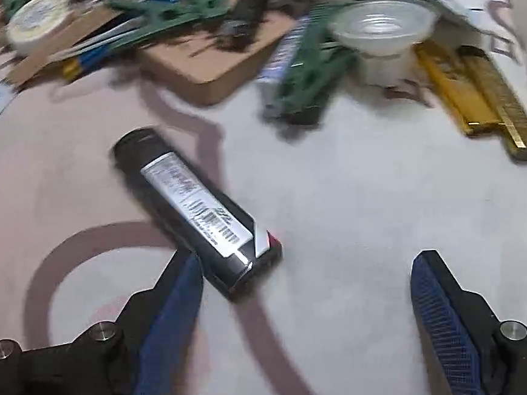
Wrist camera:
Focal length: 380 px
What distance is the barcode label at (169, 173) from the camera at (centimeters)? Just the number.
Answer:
13.5
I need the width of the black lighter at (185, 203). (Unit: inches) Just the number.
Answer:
0.9
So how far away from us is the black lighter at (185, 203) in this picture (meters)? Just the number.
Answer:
0.127
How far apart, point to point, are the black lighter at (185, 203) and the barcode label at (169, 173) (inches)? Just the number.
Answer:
0.6
